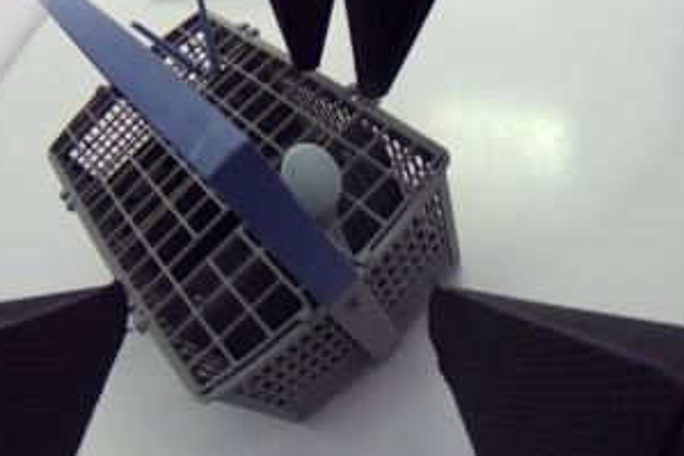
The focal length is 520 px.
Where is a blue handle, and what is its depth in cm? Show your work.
Pixel: (202, 136)
Endpoints: (182, 154), (223, 115)
Size in the image = sqrt((223 - 182)^2 + (154 - 115)^2) = 57 px
Actual size: about 1.6 cm
Distance = focal length * actual size / size in the image = 520 * 1.6 / 57 = 14.6 cm
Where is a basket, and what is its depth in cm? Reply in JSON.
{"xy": [264, 349], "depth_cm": 20.6}
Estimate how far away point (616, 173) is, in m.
0.288
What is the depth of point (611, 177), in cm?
28.9
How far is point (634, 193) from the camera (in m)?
0.276
